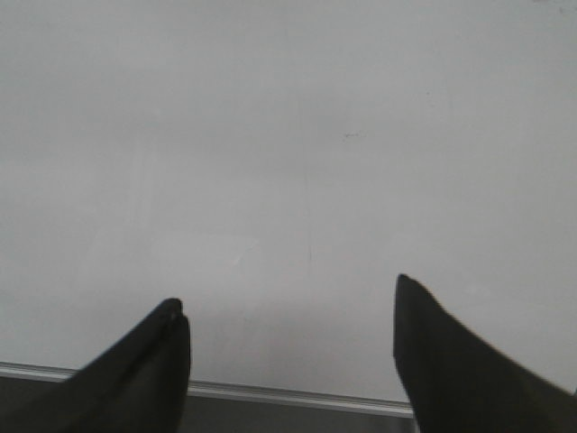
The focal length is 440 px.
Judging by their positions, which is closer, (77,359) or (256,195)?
(256,195)

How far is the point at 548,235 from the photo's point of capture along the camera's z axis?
31.5 cm

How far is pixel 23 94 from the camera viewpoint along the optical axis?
0.293 m

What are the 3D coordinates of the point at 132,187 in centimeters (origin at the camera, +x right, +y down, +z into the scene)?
(-11.0, -1.4, 31.9)

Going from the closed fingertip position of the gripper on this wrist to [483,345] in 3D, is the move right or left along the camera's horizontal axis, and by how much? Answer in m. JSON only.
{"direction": "right", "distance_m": 0.035}

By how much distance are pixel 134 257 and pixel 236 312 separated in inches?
3.64

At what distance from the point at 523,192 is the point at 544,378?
18.2 cm

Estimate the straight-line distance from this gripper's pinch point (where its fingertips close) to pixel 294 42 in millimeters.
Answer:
199

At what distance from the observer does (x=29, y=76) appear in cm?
28.8

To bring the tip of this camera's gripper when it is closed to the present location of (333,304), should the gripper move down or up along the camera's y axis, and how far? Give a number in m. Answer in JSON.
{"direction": "down", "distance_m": 0.047}

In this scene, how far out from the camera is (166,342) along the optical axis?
96 mm

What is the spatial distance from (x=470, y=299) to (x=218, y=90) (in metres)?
0.243

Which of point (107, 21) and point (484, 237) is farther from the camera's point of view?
point (484, 237)

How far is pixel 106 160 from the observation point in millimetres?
310

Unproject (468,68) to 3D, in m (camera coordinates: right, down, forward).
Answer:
(0.109, -0.083, 0.268)

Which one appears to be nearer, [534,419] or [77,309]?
[534,419]

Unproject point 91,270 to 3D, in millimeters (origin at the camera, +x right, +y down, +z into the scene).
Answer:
(-154, 51, 355)

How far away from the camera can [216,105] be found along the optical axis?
287mm

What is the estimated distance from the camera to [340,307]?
355 millimetres

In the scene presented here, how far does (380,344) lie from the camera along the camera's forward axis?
14.57 inches

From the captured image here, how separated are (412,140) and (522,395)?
0.780ft

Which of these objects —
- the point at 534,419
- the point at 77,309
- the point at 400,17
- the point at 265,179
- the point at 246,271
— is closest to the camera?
the point at 534,419

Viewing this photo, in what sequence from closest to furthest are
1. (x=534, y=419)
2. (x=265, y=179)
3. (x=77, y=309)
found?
1. (x=534, y=419)
2. (x=265, y=179)
3. (x=77, y=309)

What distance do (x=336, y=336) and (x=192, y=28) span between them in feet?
0.841

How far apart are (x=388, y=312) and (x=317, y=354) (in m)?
0.073

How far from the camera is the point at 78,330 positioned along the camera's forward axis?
0.385 meters

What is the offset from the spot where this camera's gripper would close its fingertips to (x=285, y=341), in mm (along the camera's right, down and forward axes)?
(-3, 82, 259)
